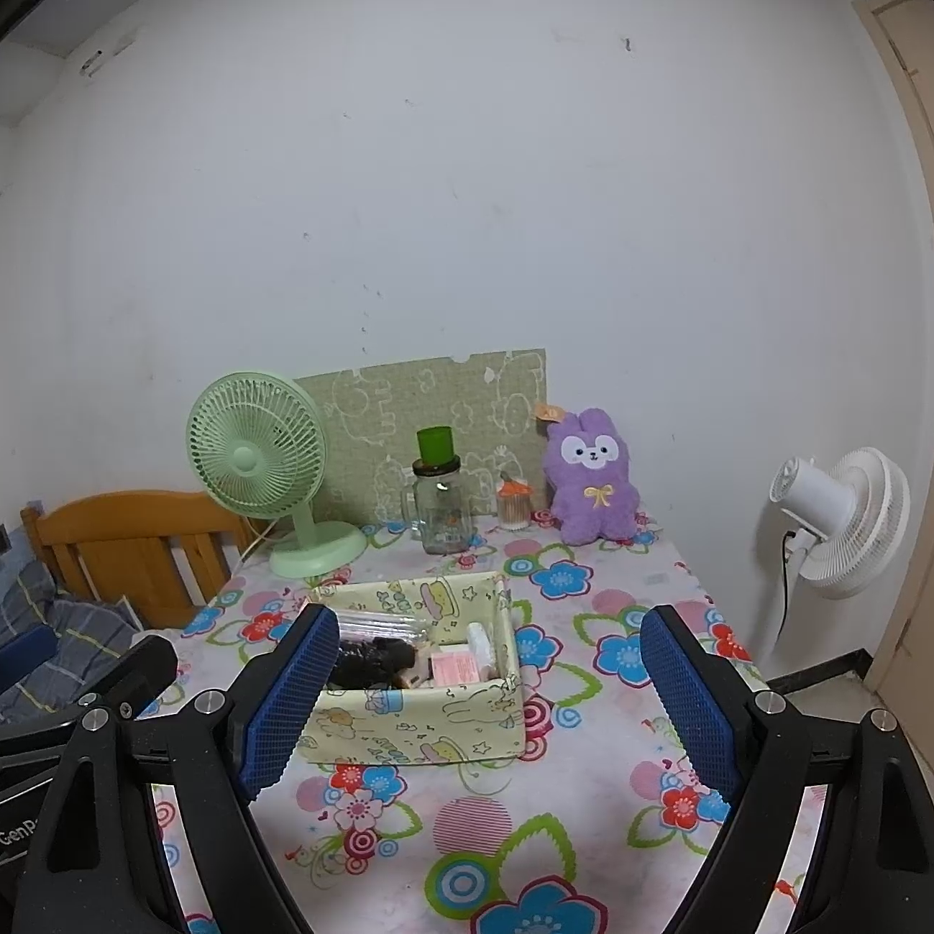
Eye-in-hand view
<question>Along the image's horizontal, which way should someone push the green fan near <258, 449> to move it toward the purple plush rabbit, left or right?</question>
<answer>Right.</answer>
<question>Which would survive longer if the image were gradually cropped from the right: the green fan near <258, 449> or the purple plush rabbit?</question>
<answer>The green fan.</answer>
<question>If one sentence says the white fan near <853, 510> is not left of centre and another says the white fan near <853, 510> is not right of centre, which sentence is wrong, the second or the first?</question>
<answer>The second.</answer>
